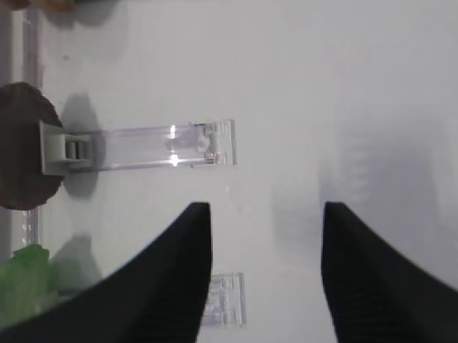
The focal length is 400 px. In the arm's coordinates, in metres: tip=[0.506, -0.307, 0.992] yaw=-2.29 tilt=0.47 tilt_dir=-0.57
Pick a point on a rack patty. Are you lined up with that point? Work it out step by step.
Rack patty: at (21, 146)
Spot straight below the gripper: (282, 197)
Gap right in the image ≈ -0.177 m
Gap up in the image ≈ 0.037 m
Image right, in the arm's axes = (cos(yaw), sin(yaw)) = (cos(-2.29), sin(-2.29)) = (-0.659, -0.752)
Image up, in the arm's axes = (-sin(yaw), cos(yaw)) = (0.752, -0.659)
Move = gap right × image right + gap up × image up = -0.177 × (-0.659, -0.752) + 0.037 × (0.752, -0.659) = (0.144, 0.109) m
New position = tip + move = (0.506, -0.307) + (0.144, 0.109) = (0.650, -0.198) m
Length of the move = √(0.144² + 0.109²) = 0.181 m
Lined up (within 0.02 m)? 0.181 ≥ 0.02, so no
